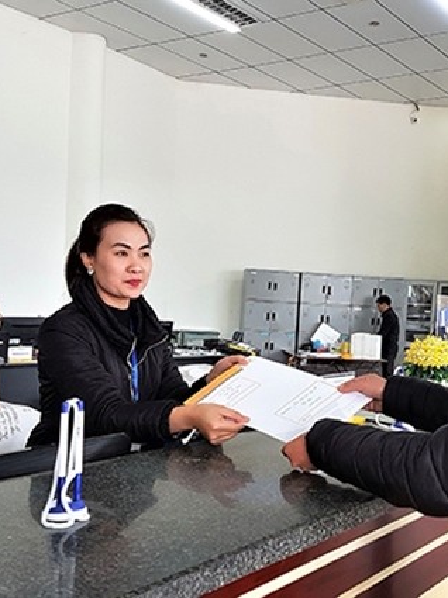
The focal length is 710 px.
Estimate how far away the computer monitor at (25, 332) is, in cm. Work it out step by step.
Edges: (0, 318), (45, 318)
True span ≈ 31.9 cm
Apparent span = 45 - 0 = 45 px
Distance = focal length × true span / apparent span = 710 × 31.9 / 45 = 503.3 cm
